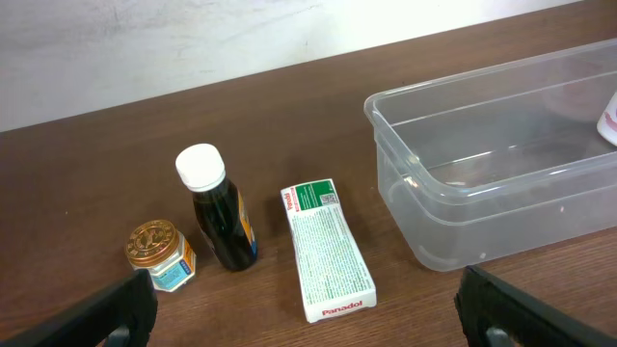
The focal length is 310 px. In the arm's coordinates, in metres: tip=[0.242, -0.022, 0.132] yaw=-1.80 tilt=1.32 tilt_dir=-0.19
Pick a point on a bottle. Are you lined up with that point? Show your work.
Bottle: at (200, 167)
Where the gripper would land, going straight down: below the picture
Offset right in the picture ≈ -0.079 m
Offset up in the picture ≈ 0.113 m
Picture right, in the arm's axes = (cos(yaw), sin(yaw)) = (cos(-1.80), sin(-1.80)) = (-0.227, -0.974)
Picture up, in the arm's axes = (-sin(yaw), cos(yaw)) = (0.974, -0.227)
Move = offset right · picture right + offset up · picture up = -0.079 · (-0.227, -0.974) + 0.113 · (0.974, -0.227) = (0.128, 0.051) m
New position = tip + move = (0.242, -0.022) + (0.128, 0.051) = (0.370, 0.029) m
Distance to move = √(0.128² + 0.051²) = 0.138 m
Lined up (within 0.02 m)? 0.138 ≥ 0.02, so no
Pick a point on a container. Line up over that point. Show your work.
Container: at (497, 158)
Where the gripper would land, going straight down: below the picture
Offset right in the picture ≈ 0.185 m
Offset up in the picture ≈ 0.215 m
Picture right, in the arm's axes = (cos(yaw), sin(yaw)) = (cos(-1.80), sin(-1.80)) = (-0.227, -0.974)
Picture up, in the arm's axes = (-sin(yaw), cos(yaw)) = (0.974, -0.227)
Move = offset right · picture right + offset up · picture up = 0.185 · (-0.227, -0.974) + 0.215 · (0.974, -0.227) = (0.167, -0.229) m
New position = tip + move = (0.242, -0.022) + (0.167, -0.229) = (0.409, -0.251) m
Distance to move = √(0.167² + (-0.229)²) = 0.283 m
Lined up already (within 0.02 m)? 0.283 ≥ 0.02, so no
